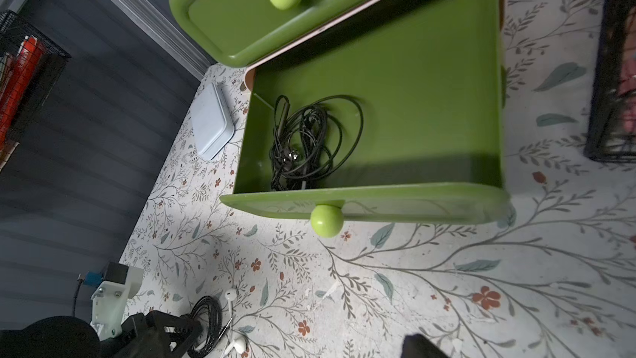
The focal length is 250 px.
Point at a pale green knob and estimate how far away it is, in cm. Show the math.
Pixel: (326, 217)
Opposite edges: (310, 219), (343, 223)
Size in the image = sqrt((343 - 310)**2 + (223 - 219)**2) = 33 px
True size ~ 2.3 cm
Distance from the camera = focal length * true size / size in the image = 250 * 2.3 / 33 = 17.4 cm
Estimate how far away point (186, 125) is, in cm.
69.0
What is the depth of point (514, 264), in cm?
18.8
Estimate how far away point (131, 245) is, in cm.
62.5
